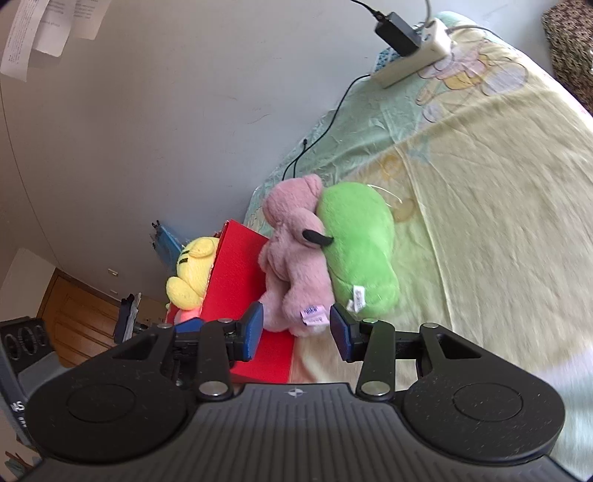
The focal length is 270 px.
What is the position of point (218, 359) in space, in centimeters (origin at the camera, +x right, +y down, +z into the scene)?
(-2.2, 3.3, 6.9)

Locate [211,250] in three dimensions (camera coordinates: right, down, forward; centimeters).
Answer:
(-10.4, 1.2, 32.8)

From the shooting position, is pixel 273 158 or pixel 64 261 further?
pixel 64 261

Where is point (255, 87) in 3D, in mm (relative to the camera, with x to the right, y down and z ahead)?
(-100, -370, 591)

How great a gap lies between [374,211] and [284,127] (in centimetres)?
52.5

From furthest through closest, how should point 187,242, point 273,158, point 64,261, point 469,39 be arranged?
point 64,261 > point 187,242 > point 273,158 > point 469,39

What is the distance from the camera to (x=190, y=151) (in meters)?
0.78

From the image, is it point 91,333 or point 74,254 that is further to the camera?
point 91,333

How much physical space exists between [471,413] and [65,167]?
4.487 ft

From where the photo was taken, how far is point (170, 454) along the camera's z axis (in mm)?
34

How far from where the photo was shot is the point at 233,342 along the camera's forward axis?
9.4 centimetres

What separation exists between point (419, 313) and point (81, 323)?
2.95m

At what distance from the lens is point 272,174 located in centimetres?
78.9

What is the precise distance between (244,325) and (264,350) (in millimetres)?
229

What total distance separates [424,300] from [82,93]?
3.287 ft

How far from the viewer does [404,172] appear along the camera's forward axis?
30.1 centimetres

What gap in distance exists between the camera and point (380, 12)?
28.5 cm

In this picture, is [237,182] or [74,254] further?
[74,254]

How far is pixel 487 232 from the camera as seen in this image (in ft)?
0.59

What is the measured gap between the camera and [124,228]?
3.855 ft

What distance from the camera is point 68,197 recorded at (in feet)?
3.34

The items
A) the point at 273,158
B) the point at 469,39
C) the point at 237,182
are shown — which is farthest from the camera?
the point at 237,182

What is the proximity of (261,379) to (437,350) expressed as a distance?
0.27 meters
